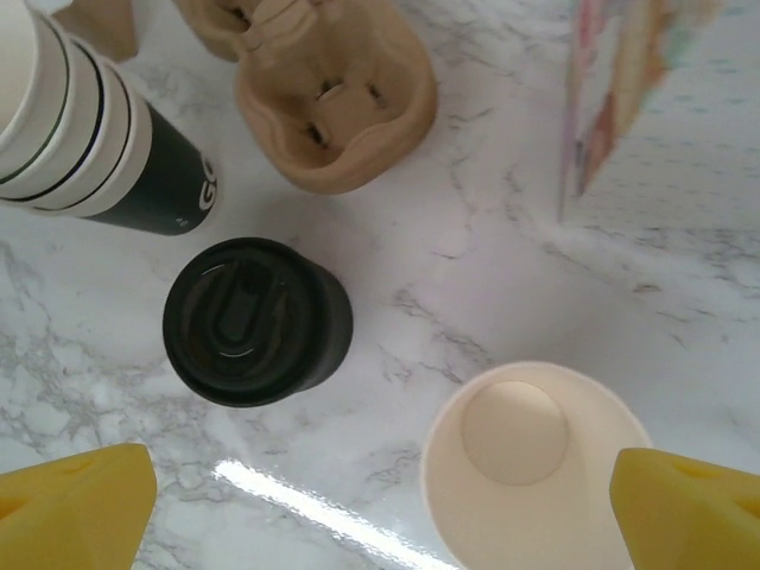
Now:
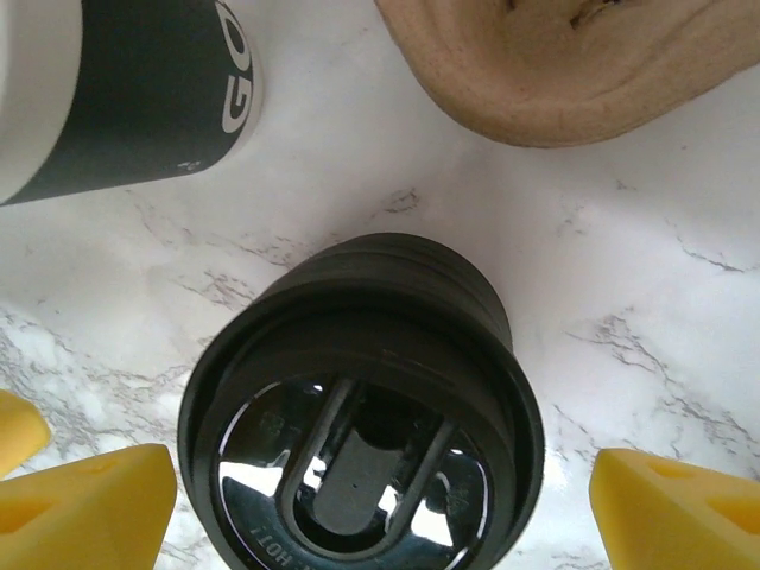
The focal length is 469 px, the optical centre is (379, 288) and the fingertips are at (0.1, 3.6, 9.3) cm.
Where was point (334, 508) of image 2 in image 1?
[229, 325]
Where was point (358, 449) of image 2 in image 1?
[239, 294]
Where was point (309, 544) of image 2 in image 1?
[218, 344]
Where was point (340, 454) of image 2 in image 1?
[232, 297]
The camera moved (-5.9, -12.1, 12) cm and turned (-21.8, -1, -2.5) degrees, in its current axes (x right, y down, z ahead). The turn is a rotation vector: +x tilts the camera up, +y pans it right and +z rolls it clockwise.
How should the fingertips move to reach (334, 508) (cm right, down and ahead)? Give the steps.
In image 1: (229, 325)
Lens distortion: small
Corrected for the turn = (229, 325) rotated by (21.8, 1, 2.5) degrees = (234, 135)
Parallax in y = 135 - 508 = -373 px
Pixels from centre = 135 - 288 = -153 px
Depth = (focal length * move down - pixels from centre * move ahead) / parallax = (469 * (-12.1) - (-153) * 12) / (-373) = (-5674.9 - (-1836)) / (-373) = -3838.9 / (-373) = 10.3 cm
Right of the camera = (x - centre x) * depth / focal length = (334 - 379) * 10.3 / 469 = -1.0 cm
Down from the camera = (y - centre y) * depth / focal length = (508 - 288) * 10.3 / 469 = 4.8 cm
Offset = (right, down, depth) - fingertips = (-1.0, 4.8, 10.3) - (0.1, 3.6, 9.3) = (-1.1, 1.2, 1.0) cm
Would the fingertips close on that exact spot? maybe
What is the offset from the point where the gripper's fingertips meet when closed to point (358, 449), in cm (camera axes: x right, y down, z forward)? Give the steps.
In image 1: (239, 294)
Lens distortion: small
Corrected for the turn = (239, 294) rotated by (21.8, 1, 2.5) degrees = (242, 101)
Parallax in y = 101 - 449 = -348 px
Pixels from centre = 101 - 288 = -187 px
Depth = (focal length * move down - pixels from centre * move ahead) / parallax = (469 * (-12.1) - (-187) * 12) / (-348) = (-5674.9 - (-2244)) / (-348) = -3430.9 / (-348) = 9.9 cm
Right of the camera = (x - centre x) * depth / focal length = (358 - 379) * 9.9 / 469 = -0.4 cm
Down from the camera = (y - centre y) * depth / focal length = (449 - 288) * 9.9 / 469 = 3.4 cm
Offset = (right, down, depth) - fingertips = (-0.4, 3.4, 9.9) - (0.1, 3.6, 9.3) = (-0.5, -0.2, 0.6) cm
Would the fingertips close on that exact spot? maybe
